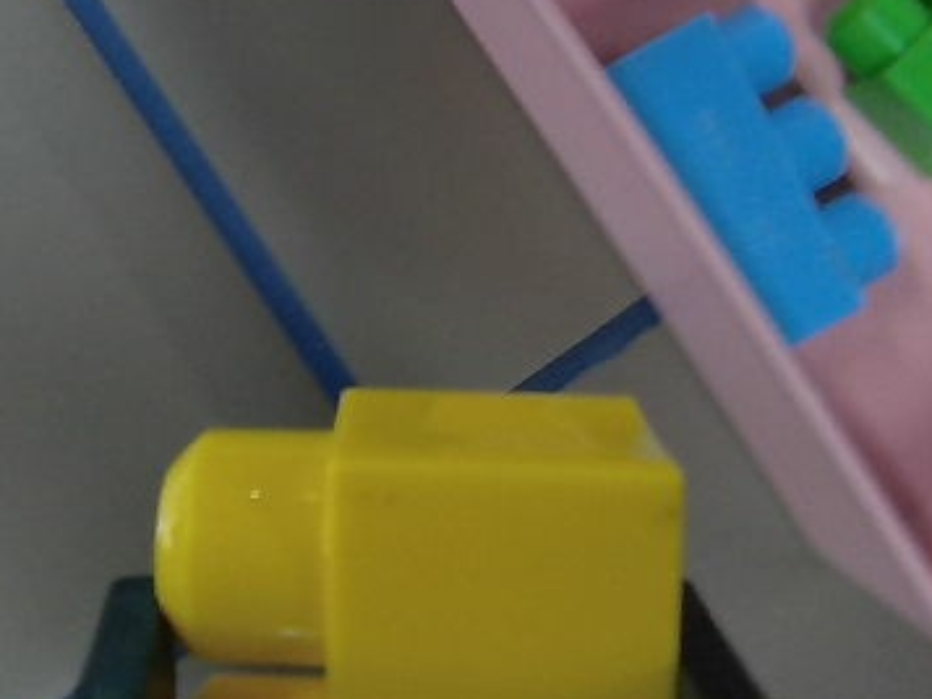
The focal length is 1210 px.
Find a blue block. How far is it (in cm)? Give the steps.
Pixel: (758, 165)
Opposite edges: (680, 26), (862, 299)
Size in pixels = √((862 - 680)² + (299 - 26)²) = 328 px
Real size ≈ 9.7 cm
Distance = focal length × real size / size in pixels = 1210 × 9.7 / 328 = 35.8 cm
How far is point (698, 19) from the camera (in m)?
0.36
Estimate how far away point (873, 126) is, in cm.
37.3
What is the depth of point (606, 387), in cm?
37.1
